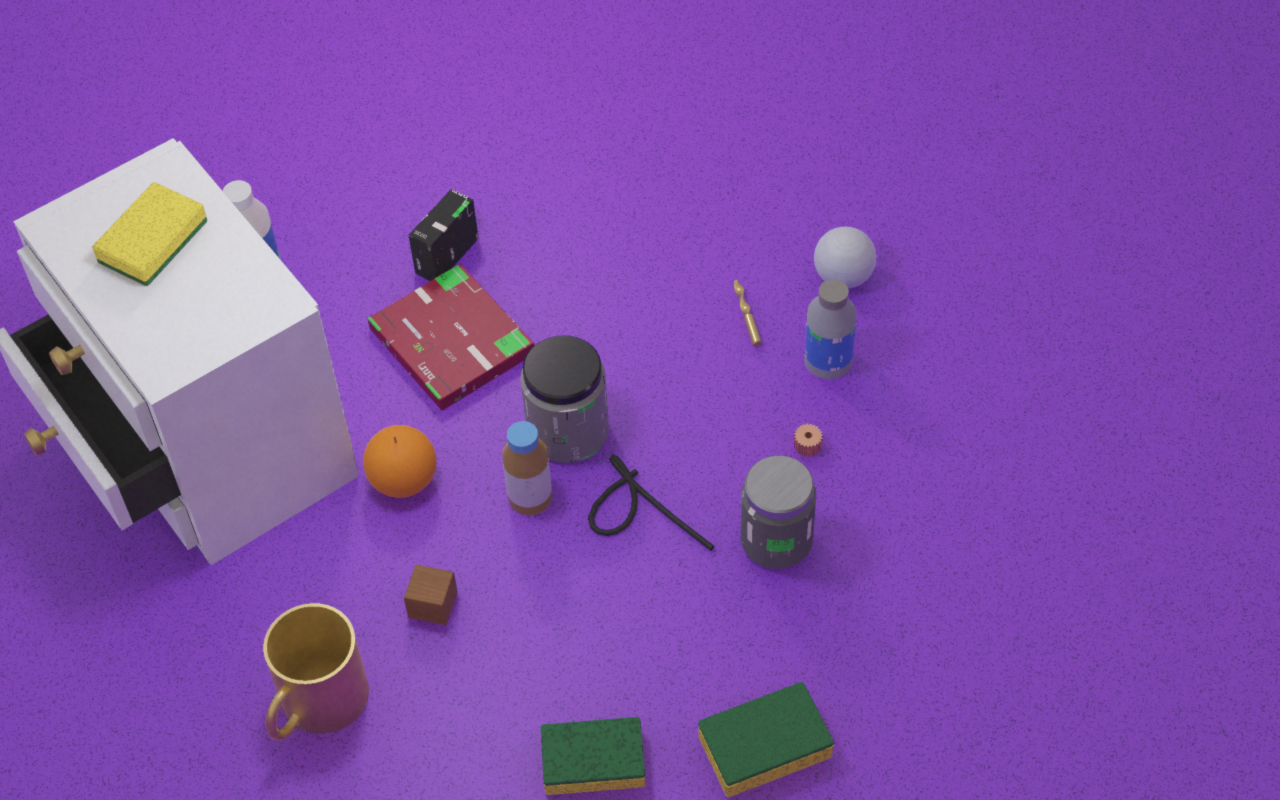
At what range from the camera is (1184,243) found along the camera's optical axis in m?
2.307

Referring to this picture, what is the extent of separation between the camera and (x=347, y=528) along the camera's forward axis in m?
2.121

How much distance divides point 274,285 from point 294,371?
0.083 m

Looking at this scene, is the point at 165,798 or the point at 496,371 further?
the point at 496,371

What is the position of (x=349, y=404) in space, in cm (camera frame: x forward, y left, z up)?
(221.1, 30.5, -0.5)

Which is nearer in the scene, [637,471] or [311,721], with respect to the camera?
[311,721]

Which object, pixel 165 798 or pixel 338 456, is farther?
pixel 338 456

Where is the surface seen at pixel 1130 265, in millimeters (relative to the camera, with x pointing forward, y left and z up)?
(2291, -534, 146)

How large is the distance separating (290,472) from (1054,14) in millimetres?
1088

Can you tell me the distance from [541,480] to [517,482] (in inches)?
0.95

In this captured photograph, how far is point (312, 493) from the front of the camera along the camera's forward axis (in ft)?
6.975

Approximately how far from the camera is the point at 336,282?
2.308 meters

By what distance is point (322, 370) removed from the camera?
6.559ft

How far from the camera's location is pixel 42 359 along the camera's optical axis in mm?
2115

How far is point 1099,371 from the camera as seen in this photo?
2209 mm

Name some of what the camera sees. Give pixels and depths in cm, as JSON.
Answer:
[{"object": "jar", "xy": [566, 397], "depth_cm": 206.8}, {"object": "ball", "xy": [845, 256], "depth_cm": 223.2}]

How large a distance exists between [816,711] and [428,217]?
700 mm

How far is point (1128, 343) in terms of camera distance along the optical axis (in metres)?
2.230
